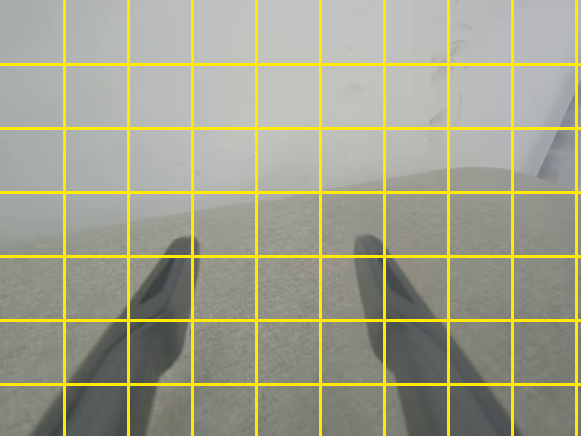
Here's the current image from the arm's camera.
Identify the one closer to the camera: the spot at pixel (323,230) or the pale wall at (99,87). Looks like the spot at pixel (323,230).
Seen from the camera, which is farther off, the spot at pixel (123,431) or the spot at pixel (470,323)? Looks like the spot at pixel (470,323).
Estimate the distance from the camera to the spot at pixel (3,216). 37cm.
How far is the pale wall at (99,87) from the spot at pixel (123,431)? ~38cm
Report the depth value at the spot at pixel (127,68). It's about 38cm away.
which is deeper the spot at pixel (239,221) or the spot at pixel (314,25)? Looks like the spot at pixel (314,25).
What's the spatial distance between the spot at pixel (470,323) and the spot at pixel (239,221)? About 17cm apart.
